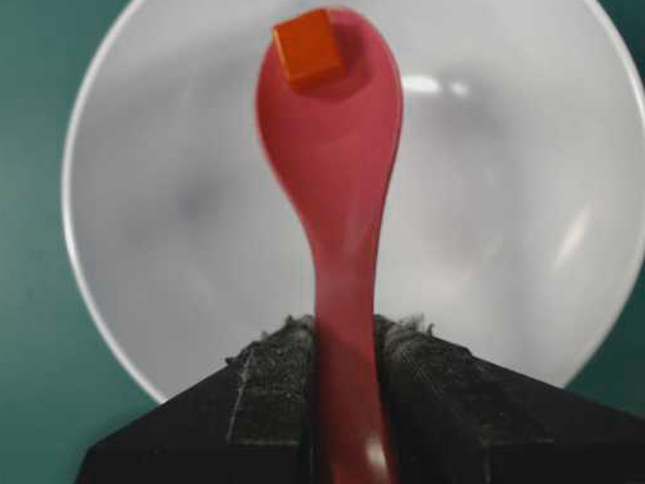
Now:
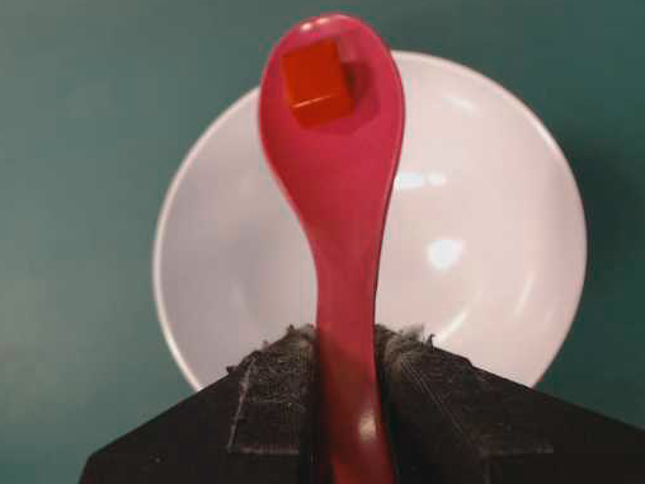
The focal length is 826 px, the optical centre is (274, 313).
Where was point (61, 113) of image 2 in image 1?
out of view
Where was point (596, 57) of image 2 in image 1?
out of view
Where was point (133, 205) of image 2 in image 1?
[44, 76]
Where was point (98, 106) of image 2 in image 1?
out of view
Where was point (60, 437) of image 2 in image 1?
out of view
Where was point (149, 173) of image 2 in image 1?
[65, 34]
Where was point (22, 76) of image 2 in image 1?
out of view
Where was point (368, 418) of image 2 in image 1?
moved
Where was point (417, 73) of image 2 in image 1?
out of view
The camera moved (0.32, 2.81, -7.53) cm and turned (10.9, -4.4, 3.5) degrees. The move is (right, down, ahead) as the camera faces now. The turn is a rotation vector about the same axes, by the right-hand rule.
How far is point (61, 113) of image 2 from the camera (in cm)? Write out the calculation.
Same point in image 1: out of view, so can't triangulate
Depth by eye ≈ 41.2 cm
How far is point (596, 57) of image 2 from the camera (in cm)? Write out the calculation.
Same point in image 1: out of view, so can't triangulate
Depth by eye ≈ 35.1 cm
